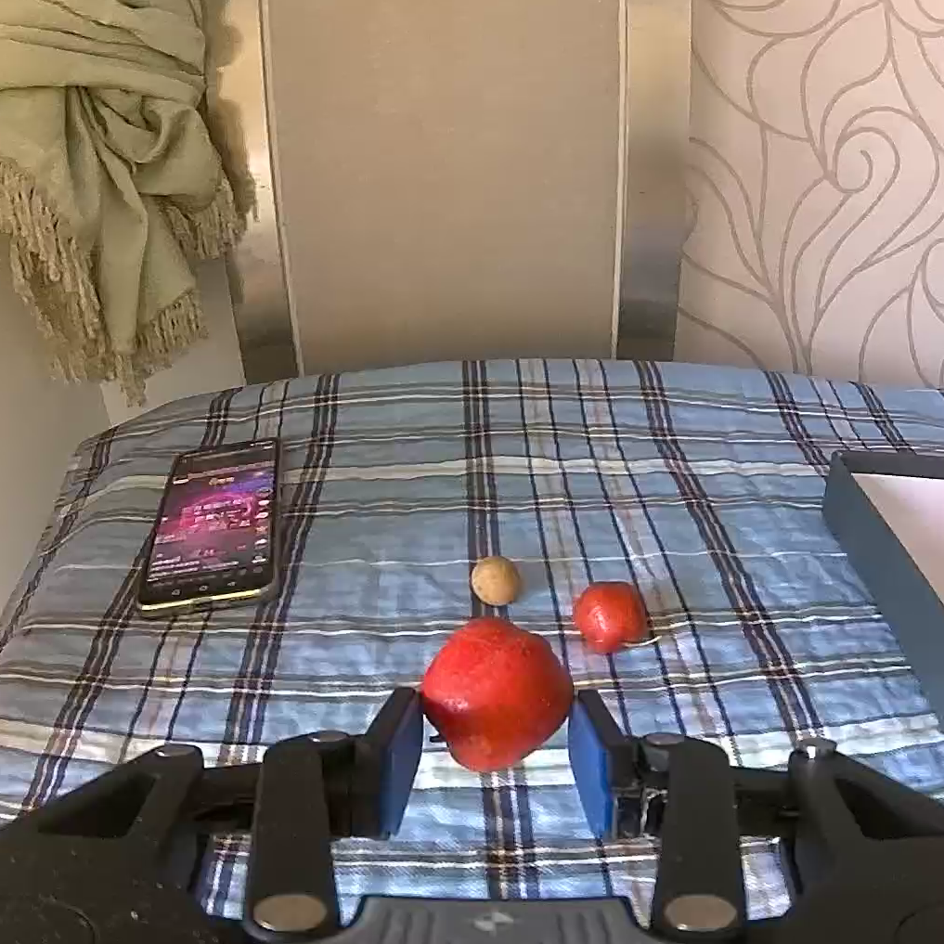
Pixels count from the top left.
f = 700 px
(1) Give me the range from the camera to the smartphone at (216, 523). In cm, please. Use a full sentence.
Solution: The smartphone at (216, 523) has a depth from the camera of 37.5 centimeters.
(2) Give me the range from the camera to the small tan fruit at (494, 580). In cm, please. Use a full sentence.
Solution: The small tan fruit at (494, 580) has a depth from the camera of 32.2 centimeters.
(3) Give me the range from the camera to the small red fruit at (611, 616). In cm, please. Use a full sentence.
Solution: The small red fruit at (611, 616) has a depth from the camera of 29.1 centimeters.
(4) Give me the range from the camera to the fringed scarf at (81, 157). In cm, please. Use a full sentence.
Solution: The fringed scarf at (81, 157) has a depth from the camera of 36.4 centimeters.
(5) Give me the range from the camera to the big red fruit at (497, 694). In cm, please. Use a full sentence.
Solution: The big red fruit at (497, 694) has a depth from the camera of 14.1 centimeters.
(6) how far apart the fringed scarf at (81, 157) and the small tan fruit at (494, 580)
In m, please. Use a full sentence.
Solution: From the fringed scarf at (81, 157) to the small tan fruit at (494, 580) it is 0.409 meters.
